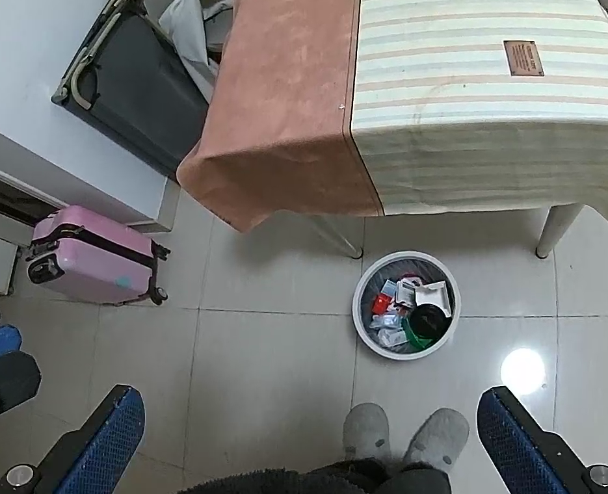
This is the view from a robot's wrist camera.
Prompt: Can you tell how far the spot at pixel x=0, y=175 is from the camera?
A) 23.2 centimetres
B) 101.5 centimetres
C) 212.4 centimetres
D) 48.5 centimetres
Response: B

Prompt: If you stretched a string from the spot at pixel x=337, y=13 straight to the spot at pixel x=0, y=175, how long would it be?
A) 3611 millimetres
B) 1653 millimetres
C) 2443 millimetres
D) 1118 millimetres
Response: D

